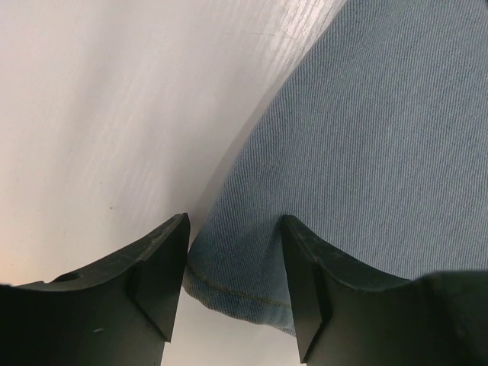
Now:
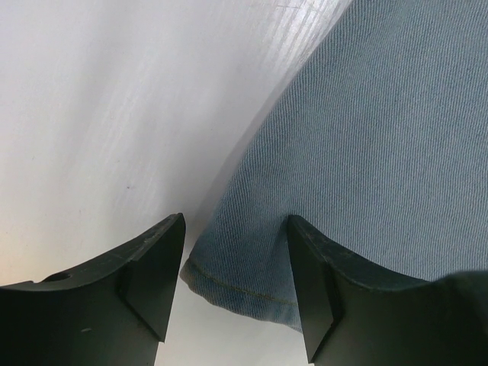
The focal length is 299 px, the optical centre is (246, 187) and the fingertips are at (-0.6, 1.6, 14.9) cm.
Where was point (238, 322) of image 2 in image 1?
[233, 325]
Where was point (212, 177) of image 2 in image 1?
[206, 179]
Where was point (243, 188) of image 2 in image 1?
[237, 190]
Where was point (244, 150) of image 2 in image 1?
[238, 152]
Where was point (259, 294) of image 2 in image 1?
[255, 297]
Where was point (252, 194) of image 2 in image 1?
[245, 196]
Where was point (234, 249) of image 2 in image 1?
[228, 252]
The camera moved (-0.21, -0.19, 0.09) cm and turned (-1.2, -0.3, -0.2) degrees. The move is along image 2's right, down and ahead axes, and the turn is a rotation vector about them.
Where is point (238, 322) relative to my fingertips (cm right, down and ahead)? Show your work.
In image 1: (233, 325)
Lens distortion: small
With the camera's turn undone = (233, 325) rotated by (1.2, 0.3, 0.2) degrees = (234, 317)
Shift in y = 317 - 322 = -5 px, too small to triangulate
Depth ~ 16.4 cm
Right of the camera = (x - centre x) * depth / focal length = (238 - 246) * 16.4 / 299 = -0.4 cm
Down from the camera = (y - centre y) * depth / focal length = (322 - 187) * 16.4 / 299 = 7.4 cm
Offset = (right, down, depth) - fingertips = (-0.4, 7.4, 16.4) - (-0.6, 1.6, 14.9) = (0.2, 5.8, 1.5) cm
Is that point where the fingertips would close? no
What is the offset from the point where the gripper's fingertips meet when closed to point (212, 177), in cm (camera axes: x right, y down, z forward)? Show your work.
In image 1: (206, 179)
Lens distortion: small
With the camera's turn undone = (206, 179) rotated by (1.2, 0.3, 0.2) degrees = (208, 173)
Shift in x = 208 - 212 = -4 px, too small to triangulate
Depth ~ 14.2 cm
Right of the camera = (x - centre x) * depth / focal length = (212 - 246) * 14.2 / 299 = -1.6 cm
Down from the camera = (y - centre y) * depth / focal length = (177 - 187) * 14.2 / 299 = -0.5 cm
Offset = (right, down, depth) - fingertips = (-1.6, -0.5, 14.2) - (-0.6, 1.6, 14.9) = (-1.0, -2.1, -0.7) cm
Is that point where the fingertips would close? no
